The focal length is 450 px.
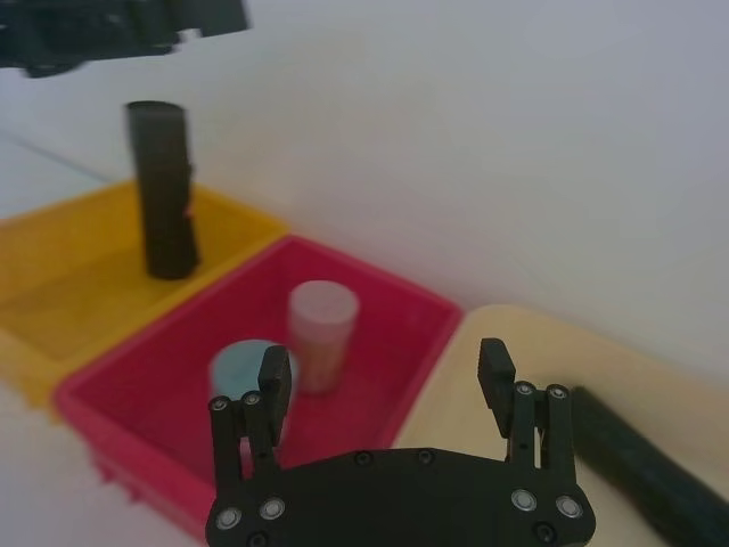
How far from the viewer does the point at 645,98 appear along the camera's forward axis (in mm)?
307

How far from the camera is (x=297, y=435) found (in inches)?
12.75

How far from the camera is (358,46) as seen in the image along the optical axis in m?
0.37

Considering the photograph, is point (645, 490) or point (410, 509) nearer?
point (410, 509)

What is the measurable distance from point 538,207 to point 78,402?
351 mm

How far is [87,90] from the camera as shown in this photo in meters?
0.53

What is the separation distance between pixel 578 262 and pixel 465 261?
9.7cm

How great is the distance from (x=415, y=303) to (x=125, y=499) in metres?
0.25

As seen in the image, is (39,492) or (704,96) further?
(704,96)

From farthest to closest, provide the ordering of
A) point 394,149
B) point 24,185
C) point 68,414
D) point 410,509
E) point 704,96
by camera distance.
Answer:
point 24,185 > point 394,149 > point 704,96 > point 68,414 > point 410,509

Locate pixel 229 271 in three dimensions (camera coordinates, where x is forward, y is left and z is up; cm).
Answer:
(35.9, 11.0, 0.1)

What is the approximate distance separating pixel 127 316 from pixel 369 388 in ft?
0.73

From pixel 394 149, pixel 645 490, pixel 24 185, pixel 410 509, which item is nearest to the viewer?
pixel 410 509

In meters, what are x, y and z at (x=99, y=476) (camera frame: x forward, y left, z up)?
(0.279, 0.168, -0.128)

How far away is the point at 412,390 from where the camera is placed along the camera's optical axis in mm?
286

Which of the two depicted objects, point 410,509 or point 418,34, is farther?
point 418,34

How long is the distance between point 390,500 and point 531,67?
1.061 ft

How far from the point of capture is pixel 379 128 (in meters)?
0.40

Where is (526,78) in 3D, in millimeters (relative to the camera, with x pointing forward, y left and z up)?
(330, -119, 145)

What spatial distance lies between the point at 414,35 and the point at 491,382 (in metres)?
0.29

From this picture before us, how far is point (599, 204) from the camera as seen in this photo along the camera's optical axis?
0.35 m

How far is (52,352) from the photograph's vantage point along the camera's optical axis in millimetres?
347

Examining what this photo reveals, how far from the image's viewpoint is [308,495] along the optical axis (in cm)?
10.6
